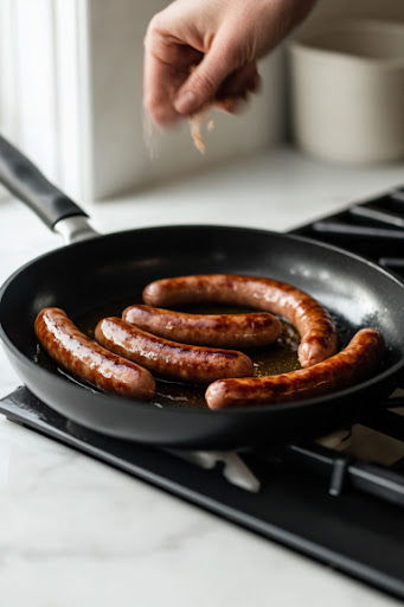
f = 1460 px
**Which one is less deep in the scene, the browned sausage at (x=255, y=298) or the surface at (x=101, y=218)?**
The browned sausage at (x=255, y=298)

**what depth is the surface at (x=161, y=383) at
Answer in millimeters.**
922 millimeters

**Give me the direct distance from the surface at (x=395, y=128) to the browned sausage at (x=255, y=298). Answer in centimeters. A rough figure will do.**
41 centimeters

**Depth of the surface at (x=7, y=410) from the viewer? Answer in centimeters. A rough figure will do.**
90 centimeters

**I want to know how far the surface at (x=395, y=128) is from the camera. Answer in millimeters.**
1364 millimeters

